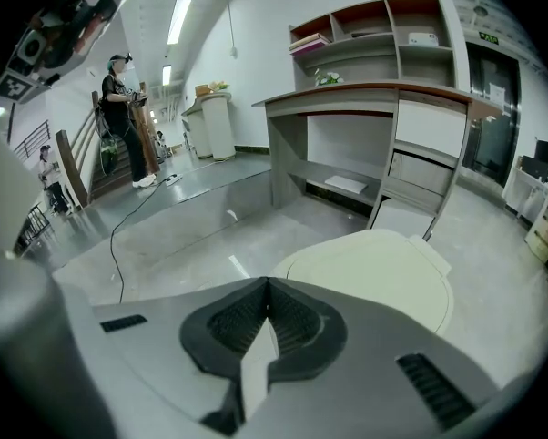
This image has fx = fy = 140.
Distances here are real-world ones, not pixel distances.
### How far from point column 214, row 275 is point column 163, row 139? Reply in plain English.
That's roughly 665.9cm.

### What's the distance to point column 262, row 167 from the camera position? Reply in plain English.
It's about 106.0cm away.

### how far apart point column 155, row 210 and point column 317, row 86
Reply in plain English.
I'd say 96.6cm.

